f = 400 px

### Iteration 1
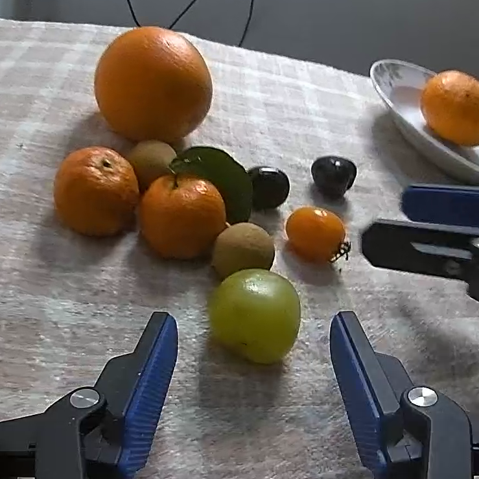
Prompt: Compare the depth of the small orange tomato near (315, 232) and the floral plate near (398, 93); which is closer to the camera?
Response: small orange tomato


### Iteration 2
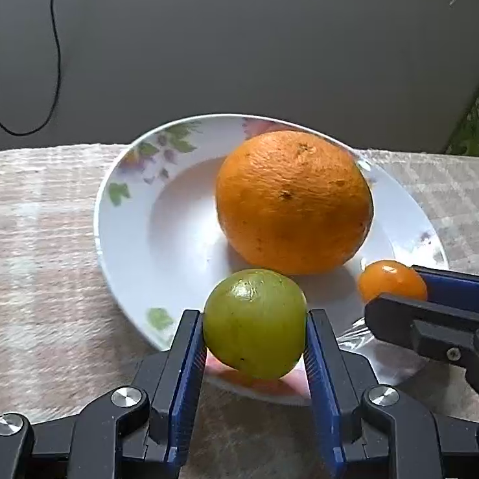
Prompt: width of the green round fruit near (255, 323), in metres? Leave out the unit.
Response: 0.030

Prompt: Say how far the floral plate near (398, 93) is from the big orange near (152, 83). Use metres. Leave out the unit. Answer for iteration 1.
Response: 0.241

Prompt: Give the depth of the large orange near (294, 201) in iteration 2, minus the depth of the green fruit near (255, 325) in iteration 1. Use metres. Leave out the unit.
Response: 0.030

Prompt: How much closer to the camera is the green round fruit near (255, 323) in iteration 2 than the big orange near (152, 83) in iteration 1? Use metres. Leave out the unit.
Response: 0.079

